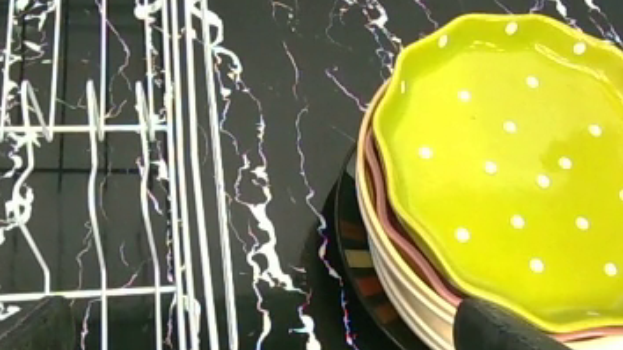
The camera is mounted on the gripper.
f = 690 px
Q1. If each half of the frame held a separate inventory, which half's inventory, right or left, would be missing the yellow plate located at <527, 141>?
A1. Left

Q2. Which half of a mirrored copy of this photo contains the yellow plate located at <527, 141>, left or right?
A2. Left

